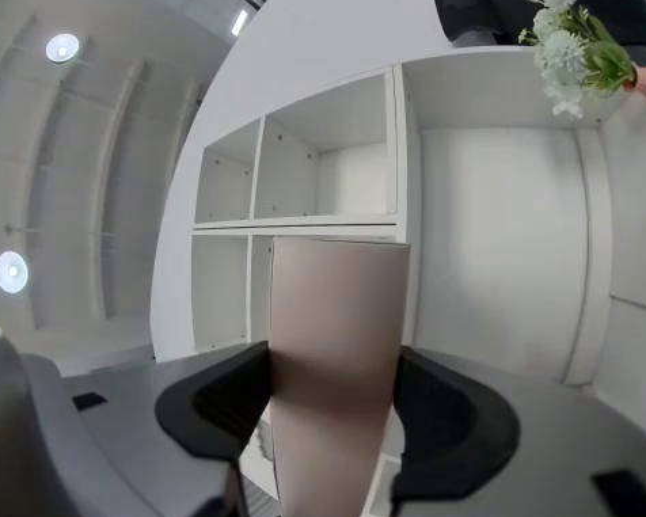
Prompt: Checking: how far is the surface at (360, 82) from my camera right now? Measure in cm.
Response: Around 30.4 cm.

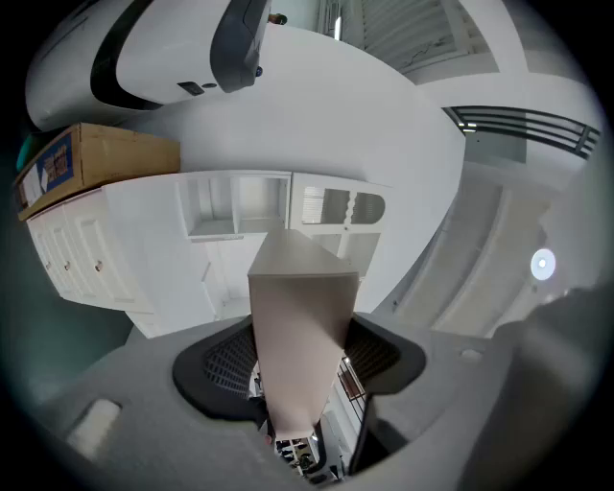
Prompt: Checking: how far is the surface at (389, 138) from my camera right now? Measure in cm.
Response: Around 85.6 cm.

